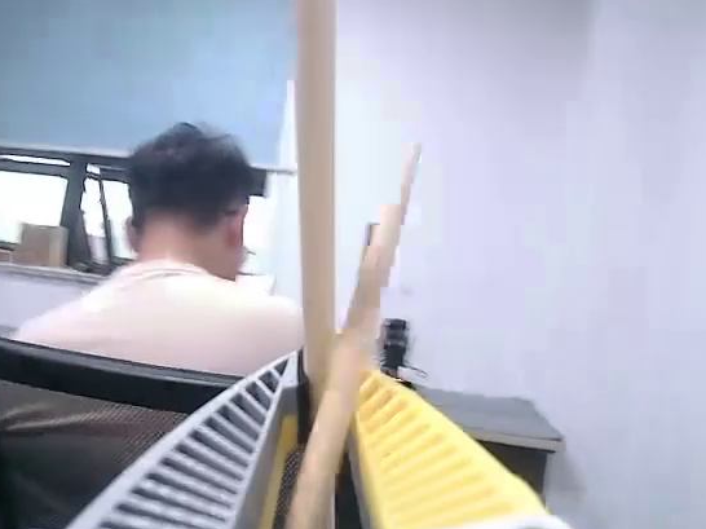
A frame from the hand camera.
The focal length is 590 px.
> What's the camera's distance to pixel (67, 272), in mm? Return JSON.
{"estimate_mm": 2170}
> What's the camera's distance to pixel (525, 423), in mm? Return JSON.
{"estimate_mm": 1791}
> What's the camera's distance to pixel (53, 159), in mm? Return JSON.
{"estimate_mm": 2204}
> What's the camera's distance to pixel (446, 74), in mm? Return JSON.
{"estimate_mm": 2011}
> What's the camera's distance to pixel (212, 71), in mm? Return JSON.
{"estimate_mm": 2155}
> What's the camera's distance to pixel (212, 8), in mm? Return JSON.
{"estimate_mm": 2155}
